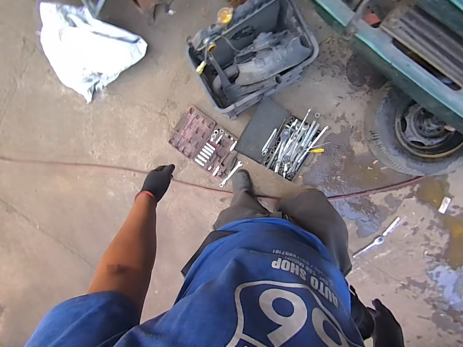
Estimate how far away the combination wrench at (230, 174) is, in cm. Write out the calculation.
Opposite edges: (241, 161), (219, 186)
Actual span across the view ≈ 20.5 cm
Span in the image = √((241 − 219)² + (186 − 161)²) = 33 px
Focal length ≈ 230 px
Depth = focal length × actual span / span in the image = 230 × 20.5 / 33 = 142.9 cm
